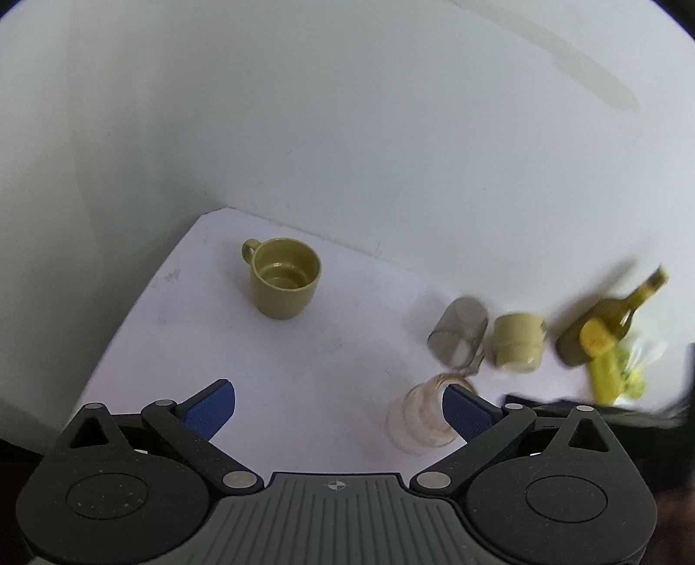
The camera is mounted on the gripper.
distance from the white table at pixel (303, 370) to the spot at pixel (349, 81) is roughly 37 centimeters
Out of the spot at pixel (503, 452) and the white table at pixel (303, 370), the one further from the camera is the white table at pixel (303, 370).
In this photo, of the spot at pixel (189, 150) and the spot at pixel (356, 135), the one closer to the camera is the spot at pixel (356, 135).
